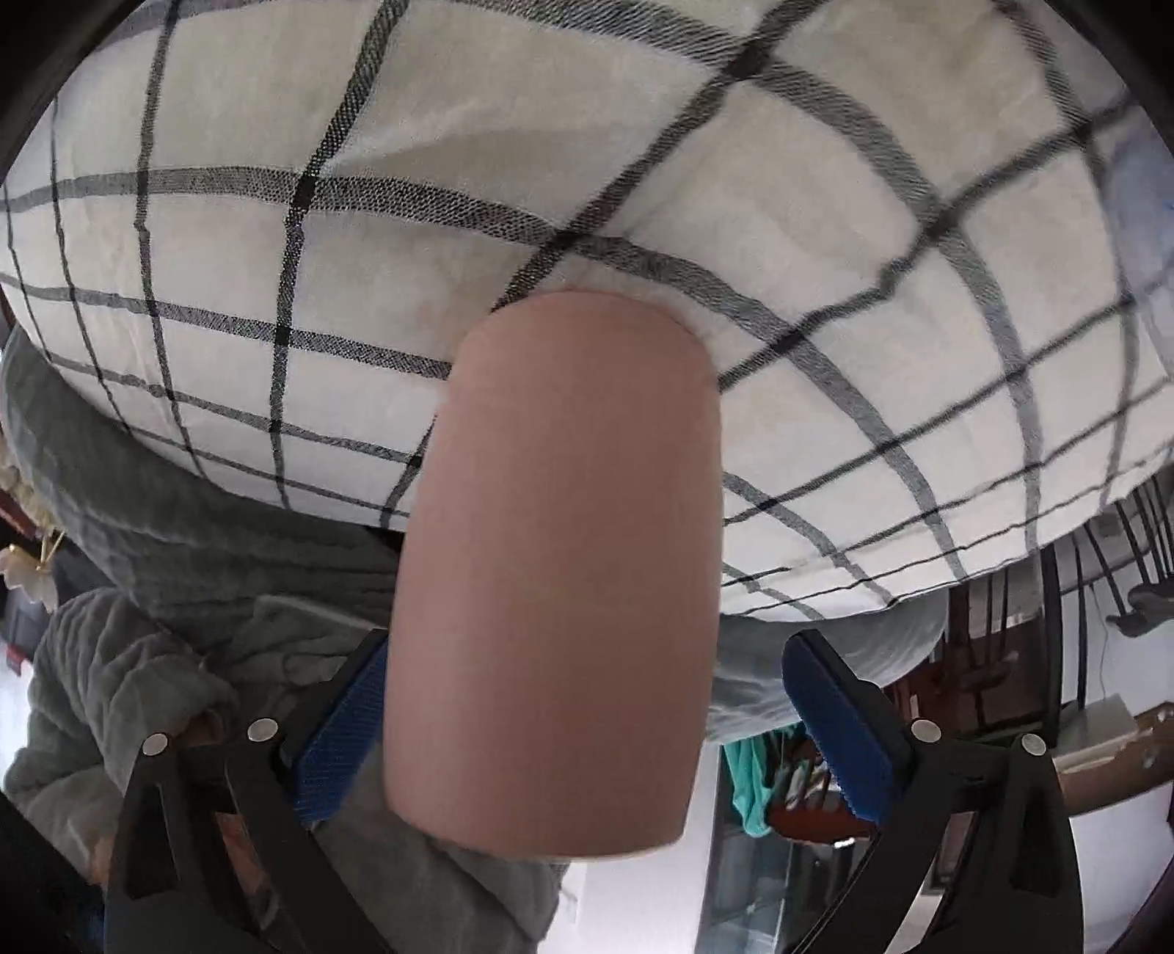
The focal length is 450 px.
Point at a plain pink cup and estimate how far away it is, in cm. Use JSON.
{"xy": [558, 573], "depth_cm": 6.4}
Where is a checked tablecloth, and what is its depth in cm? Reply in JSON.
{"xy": [513, 169], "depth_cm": 5.9}
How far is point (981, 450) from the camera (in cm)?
10.1
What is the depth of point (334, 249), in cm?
7.2
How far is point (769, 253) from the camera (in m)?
0.068
